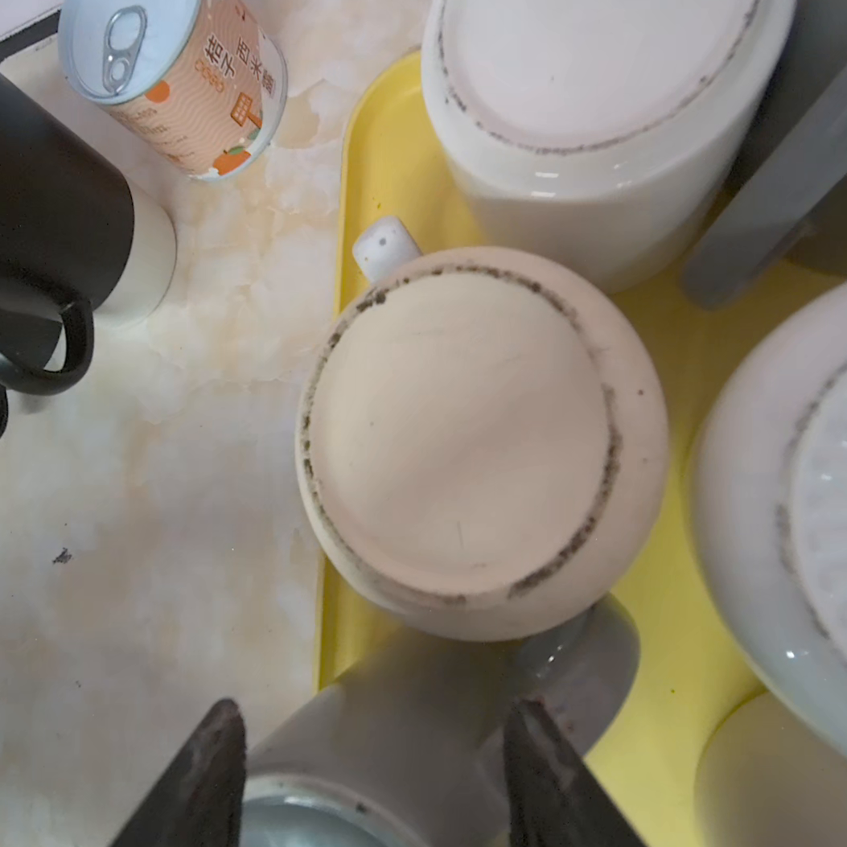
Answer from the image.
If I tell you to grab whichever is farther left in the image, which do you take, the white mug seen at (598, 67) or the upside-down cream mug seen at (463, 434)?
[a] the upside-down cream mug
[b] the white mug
[a]
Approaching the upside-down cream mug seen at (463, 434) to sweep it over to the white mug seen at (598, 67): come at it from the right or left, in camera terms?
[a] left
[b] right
[a]
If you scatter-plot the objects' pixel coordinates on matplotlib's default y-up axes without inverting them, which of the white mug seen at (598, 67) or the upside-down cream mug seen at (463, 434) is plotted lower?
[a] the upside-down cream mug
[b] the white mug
[b]
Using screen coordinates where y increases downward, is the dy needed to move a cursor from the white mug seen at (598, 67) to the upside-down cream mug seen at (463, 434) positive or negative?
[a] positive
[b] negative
[a]
